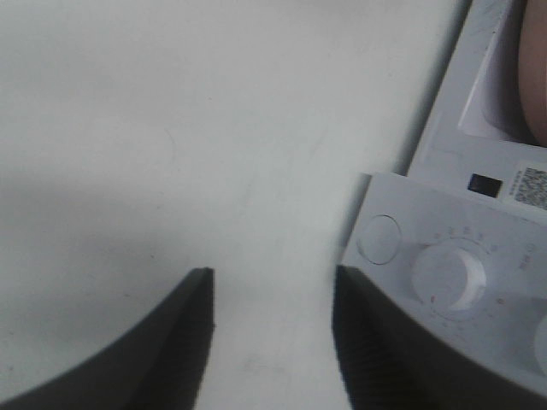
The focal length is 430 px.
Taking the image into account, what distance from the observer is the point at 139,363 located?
0.237 ft

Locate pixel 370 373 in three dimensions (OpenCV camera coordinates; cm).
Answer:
(2.0, 3.8, 8.8)

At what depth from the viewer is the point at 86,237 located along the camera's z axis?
25.0cm

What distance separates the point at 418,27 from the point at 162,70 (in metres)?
0.20

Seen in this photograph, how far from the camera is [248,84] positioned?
0.28m

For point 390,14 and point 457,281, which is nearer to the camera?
point 457,281

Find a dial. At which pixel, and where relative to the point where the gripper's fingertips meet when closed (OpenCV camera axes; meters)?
(449, 277), offset (0.099, 0.018, 0.121)

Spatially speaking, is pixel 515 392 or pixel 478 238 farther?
pixel 478 238

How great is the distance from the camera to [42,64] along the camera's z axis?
0.713ft

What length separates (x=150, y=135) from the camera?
25.3 cm

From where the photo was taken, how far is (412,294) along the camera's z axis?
27.9 centimetres

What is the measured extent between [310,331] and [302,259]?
0.232 ft

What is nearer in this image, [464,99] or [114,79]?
[114,79]

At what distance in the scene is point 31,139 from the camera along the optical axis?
223mm

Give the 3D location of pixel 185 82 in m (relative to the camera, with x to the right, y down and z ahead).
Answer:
(-0.053, -0.063, 0.255)

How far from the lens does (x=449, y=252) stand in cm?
24.7

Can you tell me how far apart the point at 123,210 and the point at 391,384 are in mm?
214

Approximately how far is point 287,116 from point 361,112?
0.214 feet
